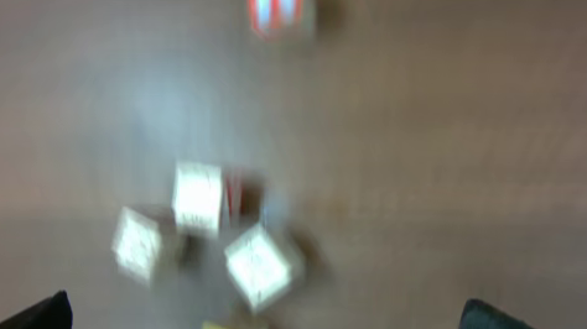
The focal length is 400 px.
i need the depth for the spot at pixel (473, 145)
Roughly 218 millimetres.
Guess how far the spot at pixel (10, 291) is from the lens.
It's roughly 321 millimetres from the lens.
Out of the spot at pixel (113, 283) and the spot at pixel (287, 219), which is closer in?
It's the spot at pixel (287, 219).
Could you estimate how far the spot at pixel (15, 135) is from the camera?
It's roughly 329 millimetres from the lens.
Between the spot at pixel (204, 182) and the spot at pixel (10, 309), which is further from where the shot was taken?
That's the spot at pixel (10, 309).
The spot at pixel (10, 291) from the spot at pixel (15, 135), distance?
About 134 millimetres.
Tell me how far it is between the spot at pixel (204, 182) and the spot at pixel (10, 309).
235 millimetres or so.
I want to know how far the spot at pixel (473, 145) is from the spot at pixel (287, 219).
Estimated: 111 millimetres.
